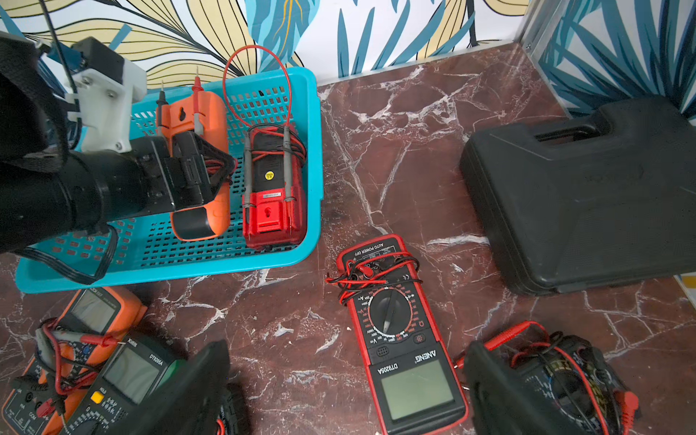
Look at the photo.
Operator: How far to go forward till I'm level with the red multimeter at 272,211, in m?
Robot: 0.222
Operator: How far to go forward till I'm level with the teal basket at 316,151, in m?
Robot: 0.219
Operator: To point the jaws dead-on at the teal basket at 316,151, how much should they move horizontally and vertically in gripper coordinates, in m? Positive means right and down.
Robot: [-0.032, -0.023]
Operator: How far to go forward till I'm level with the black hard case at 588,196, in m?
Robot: 0.177
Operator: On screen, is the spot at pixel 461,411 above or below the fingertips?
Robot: Below.
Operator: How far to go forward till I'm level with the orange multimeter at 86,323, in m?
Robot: 0.153
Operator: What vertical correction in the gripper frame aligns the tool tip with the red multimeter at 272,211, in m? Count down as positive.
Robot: 0.050
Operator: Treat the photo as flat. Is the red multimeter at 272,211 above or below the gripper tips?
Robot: Above.
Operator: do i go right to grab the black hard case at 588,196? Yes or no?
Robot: Yes.
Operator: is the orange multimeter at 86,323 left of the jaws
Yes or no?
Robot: Yes.
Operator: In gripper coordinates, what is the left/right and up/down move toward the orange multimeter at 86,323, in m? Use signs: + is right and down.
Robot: [-0.326, 0.165]
